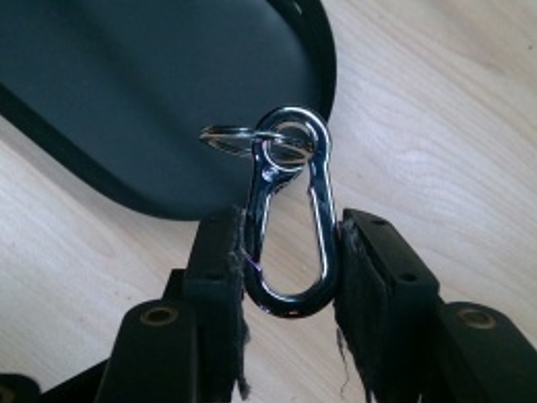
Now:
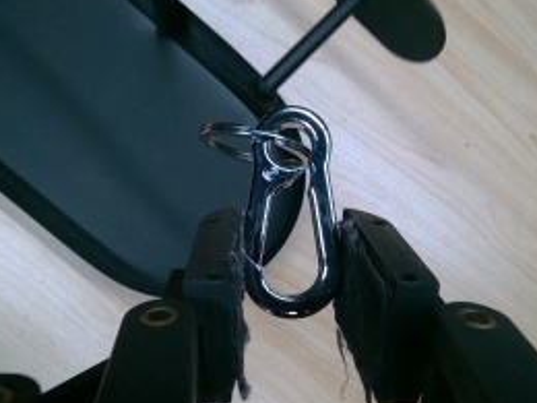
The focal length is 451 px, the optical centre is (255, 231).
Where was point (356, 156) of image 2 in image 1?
[395, 60]
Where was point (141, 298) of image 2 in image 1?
[143, 226]
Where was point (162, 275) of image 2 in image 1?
[167, 200]
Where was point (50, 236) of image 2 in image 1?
[38, 154]
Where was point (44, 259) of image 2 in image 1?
[31, 180]
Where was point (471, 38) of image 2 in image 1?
out of view
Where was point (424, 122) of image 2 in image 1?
[477, 20]
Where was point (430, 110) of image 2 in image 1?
[485, 5]
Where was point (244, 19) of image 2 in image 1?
out of view
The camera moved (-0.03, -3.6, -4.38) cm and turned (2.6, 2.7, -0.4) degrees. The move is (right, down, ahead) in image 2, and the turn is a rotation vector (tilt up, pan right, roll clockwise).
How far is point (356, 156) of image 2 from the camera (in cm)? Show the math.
Match in image 1: (395, 60)
Lens distortion: small
Corrected for the turn = (395, 60) rotated by (-2.6, -2.7, 0.4) degrees = (371, 86)
Shift in y = 86 - 156 = -70 px
Pixels from centre = 86 - 231 = -145 px
Depth = (focal length * move down - pixels from centre * move ahead) / shift = (451 * (-3.6) - (-145) * (-4.38)) / (-70) = (-1623.6 - 635.1) / (-70) = -2258.7 / (-70) = 32.3 cm
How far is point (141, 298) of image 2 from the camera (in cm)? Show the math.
Match in image 1: (143, 226)
Lens distortion: small
Corrected for the turn = (143, 226) rotated by (-2.6, -2.7, 0.4) degrees = (120, 246)
Shift in y = 246 - 298 = -52 px
Pixels from centre = 246 - 231 = 15 px
Depth = (focal length * move down - pixels from centre * move ahead) / shift = (451 * (-3.6) - 15 * (-4.38)) / (-52) = (-1623.6 - (-65.7)) / (-52) = -1557.9 / (-52) = 30.0 cm
